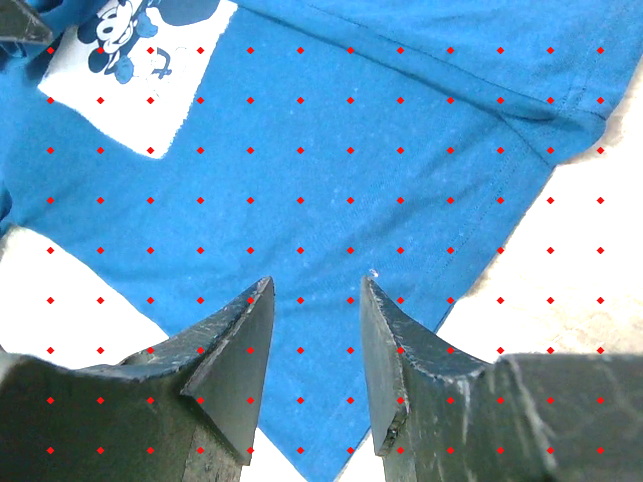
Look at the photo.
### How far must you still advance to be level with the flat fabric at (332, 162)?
14.0 cm.

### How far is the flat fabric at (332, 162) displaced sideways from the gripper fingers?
0.6 cm right.

